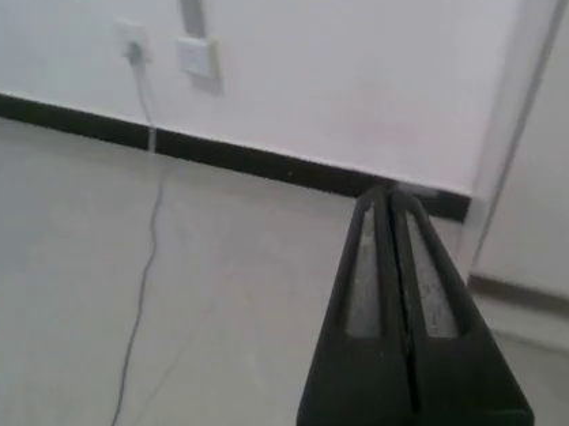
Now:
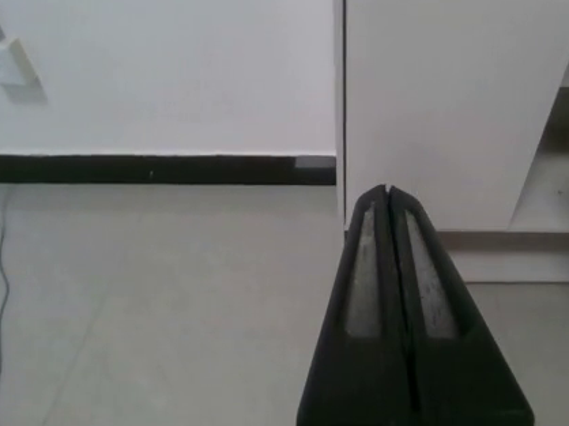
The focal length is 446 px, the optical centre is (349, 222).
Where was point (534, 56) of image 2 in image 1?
out of view
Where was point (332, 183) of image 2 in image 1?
[458, 220]
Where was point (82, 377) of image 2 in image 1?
[200, 346]
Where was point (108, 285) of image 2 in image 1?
[236, 267]
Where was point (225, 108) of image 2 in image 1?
[374, 128]
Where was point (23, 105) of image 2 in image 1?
[202, 93]
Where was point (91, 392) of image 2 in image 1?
[206, 362]
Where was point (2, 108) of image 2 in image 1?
[185, 92]
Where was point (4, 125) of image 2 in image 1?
[182, 107]
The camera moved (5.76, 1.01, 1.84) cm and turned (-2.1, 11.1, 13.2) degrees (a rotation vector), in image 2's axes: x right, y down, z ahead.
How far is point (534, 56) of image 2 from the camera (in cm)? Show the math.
Match in image 1: out of view, so can't triangulate
Depth ≈ 40.3 cm
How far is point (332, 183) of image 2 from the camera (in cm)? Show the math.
Match in image 1: (458, 220)
Lens distortion: small
Corrected for the turn = (458, 220) rotated by (2.1, -11.1, -13.2) degrees = (365, 190)
Parallax in x = 365 − 332 = 33 px
Pixels from centre = 365 − 349 = 16 px
Depth = (focal length × move right − pixels from centre × move ahead) / parallax = (446 × 5.76 − 16 × 1.84) / 33 = (2568.96 − 29.44) / 33 = 2539.52 / 33 = 77.0 cm
